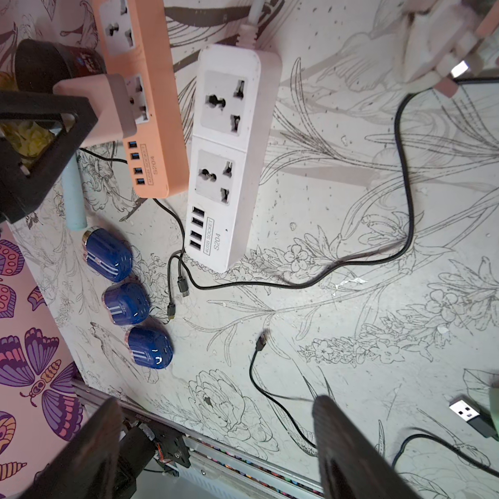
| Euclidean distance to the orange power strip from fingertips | 243 mm |
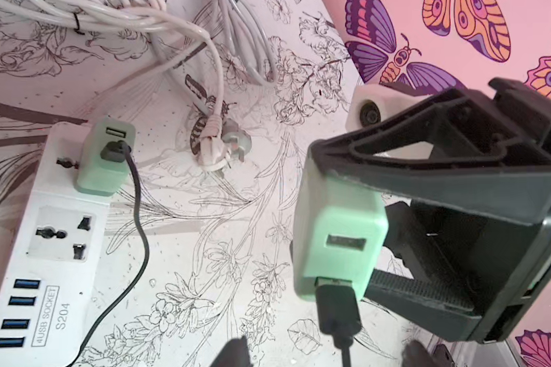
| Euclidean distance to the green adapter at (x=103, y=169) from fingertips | 208 mm |
